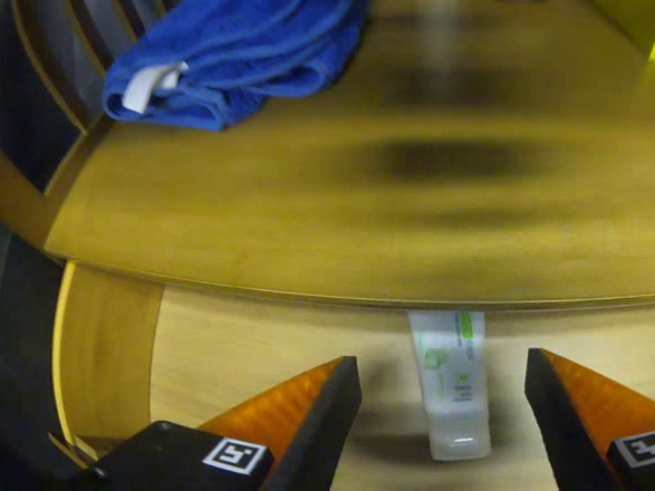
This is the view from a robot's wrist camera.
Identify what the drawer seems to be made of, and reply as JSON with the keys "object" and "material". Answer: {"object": "drawer", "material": "wood"}
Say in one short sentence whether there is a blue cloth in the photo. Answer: Yes, a blue cloth is lying on the wooden surface.
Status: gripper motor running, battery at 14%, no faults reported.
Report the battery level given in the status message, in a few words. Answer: Battery at 14%
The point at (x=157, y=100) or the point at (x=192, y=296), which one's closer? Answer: the point at (x=157, y=100)
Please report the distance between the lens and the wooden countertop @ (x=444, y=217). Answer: 137 millimeters
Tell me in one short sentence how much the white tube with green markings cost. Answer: The photo doesn't show what the tube cost, so I can't tell.
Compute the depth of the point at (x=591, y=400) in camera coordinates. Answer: 81 millimeters
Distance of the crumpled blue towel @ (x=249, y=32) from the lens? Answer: 169 millimeters
